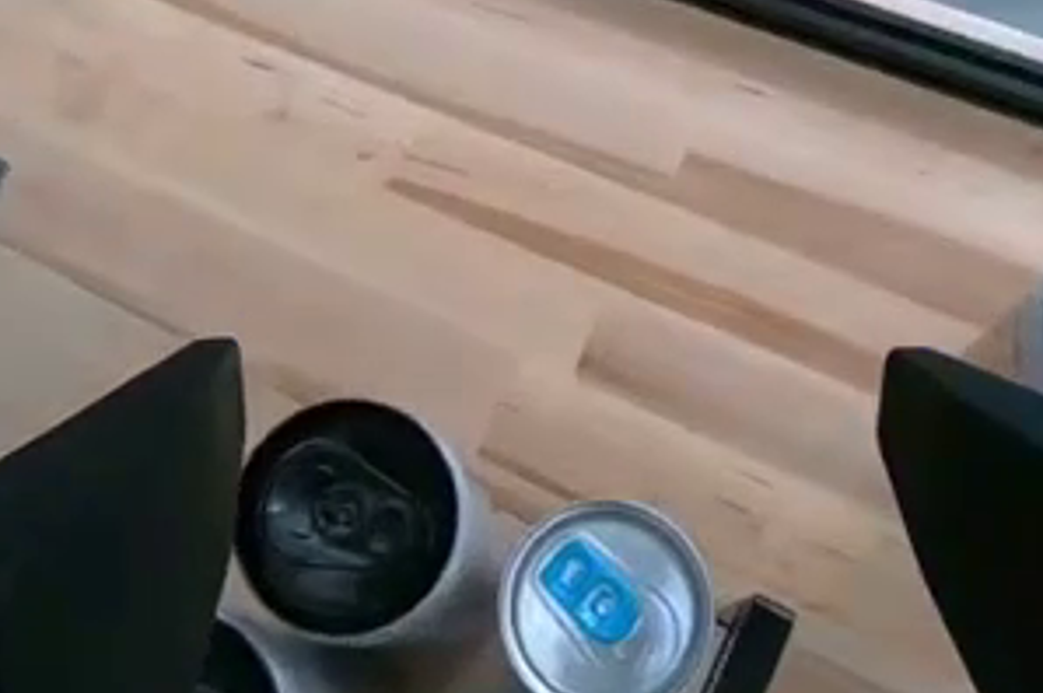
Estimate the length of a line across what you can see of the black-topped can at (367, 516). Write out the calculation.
Real size ≈ 5.5 cm
Opposite edges: (367, 404), (367, 645)
Size in pixels = 645 - 404 = 241 px
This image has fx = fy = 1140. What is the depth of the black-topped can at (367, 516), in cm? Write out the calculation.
Distance = focal length * real size / size in pixels = 1140 * 5.5 / 241 = 26.0 cm
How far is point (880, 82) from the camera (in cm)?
51.0
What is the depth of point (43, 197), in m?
0.533
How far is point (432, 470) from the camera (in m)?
0.268
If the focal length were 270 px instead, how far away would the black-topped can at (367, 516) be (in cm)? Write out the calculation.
Distance = focal length * real size / size in pixels = 270 * 5.5 / 241 = 6.2 cm
